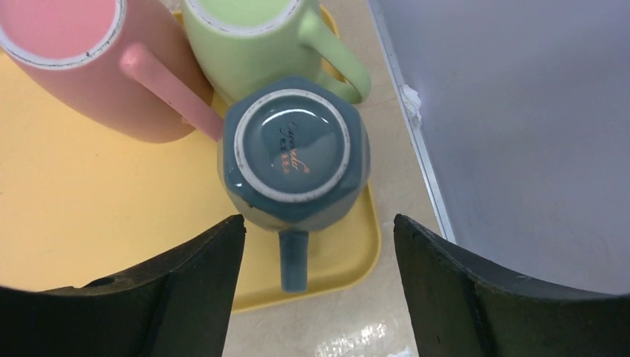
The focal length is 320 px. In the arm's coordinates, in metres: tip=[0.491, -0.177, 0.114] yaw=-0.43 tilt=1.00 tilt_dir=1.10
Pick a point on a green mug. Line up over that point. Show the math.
Green mug: pixel (253, 44)
Where the gripper would land: (309, 241)
Offset right in the picture ≈ -0.030 m
Offset up in the picture ≈ 0.089 m
Picture right, in the arm's axes = (cos(yaw), sin(yaw)) = (cos(-0.43), sin(-0.43)) = (0.909, -0.417)
Picture up, in the arm's axes = (-sin(yaw), cos(yaw)) = (0.417, 0.909)
Move = offset right × picture right + offset up × picture up = -0.030 × (0.909, -0.417) + 0.089 × (0.417, 0.909) = (0.010, 0.093) m
New position = tip + move = (0.491, -0.177) + (0.010, 0.093) = (0.501, -0.084) m
Length of the move = √(0.010² + 0.093²) = 0.094 m
Lined up before moving (within 0.02 m)? 0.094 ≥ 0.02, so no
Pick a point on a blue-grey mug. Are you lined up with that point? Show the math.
Blue-grey mug: pixel (296, 152)
Where the gripper would land: (309, 241)
Offset right in the picture ≈ -0.010 m
Offset up in the picture ≈ 0.035 m
Picture right, in the arm's axes = (cos(yaw), sin(yaw)) = (cos(-0.43), sin(-0.43)) = (0.909, -0.417)
Picture up, in the arm's axes = (-sin(yaw), cos(yaw)) = (0.417, 0.909)
Move = offset right × picture right + offset up × picture up = -0.010 × (0.909, -0.417) + 0.035 × (0.417, 0.909) = (0.006, 0.036) m
New position = tip + move = (0.491, -0.177) + (0.006, 0.036) = (0.497, -0.141) m
Length of the move = √(0.006² + 0.036²) = 0.036 m
Lined up (within 0.02 m)? 0.036 ≥ 0.02, so no
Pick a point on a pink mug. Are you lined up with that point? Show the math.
Pink mug: pixel (82, 67)
Where the gripper would land: (309, 241)
Offset right in the picture ≈ -0.103 m
Offset up in the picture ≈ 0.074 m
Picture right, in the arm's axes = (cos(yaw), sin(yaw)) = (cos(-0.43), sin(-0.43)) = (0.909, -0.417)
Picture up, in the arm's axes = (-sin(yaw), cos(yaw)) = (0.417, 0.909)
Move = offset right × picture right + offset up × picture up = -0.103 × (0.909, -0.417) + 0.074 × (0.417, 0.909) = (-0.063, 0.110) m
New position = tip + move = (0.491, -0.177) + (-0.063, 0.110) = (0.428, -0.067) m
Length of the move = √((-0.063)² + 0.110²) = 0.127 m
Lined up (within 0.02 m)? 0.127 ≥ 0.02, so no
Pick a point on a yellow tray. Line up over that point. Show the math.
Yellow tray: pixel (89, 224)
Where the gripper would land: (309, 241)
Offset right in the picture ≈ -0.158 m
Offset up in the picture ≈ 0.012 m
Picture right, in the arm's axes = (cos(yaw), sin(yaw)) = (cos(-0.43), sin(-0.43)) = (0.909, -0.417)
Picture up, in the arm's axes = (-sin(yaw), cos(yaw)) = (0.417, 0.909)
Move = offset right × picture right + offset up × picture up = -0.158 × (0.909, -0.417) + 0.012 × (0.417, 0.909) = (-0.139, 0.077) m
New position = tip + move = (0.491, -0.177) + (-0.139, 0.077) = (0.352, -0.100) m
Length of the move = √((-0.139)² + 0.077²) = 0.159 m
Lined up before moving (within 0.02 m)? 0.159 ≥ 0.02, so no
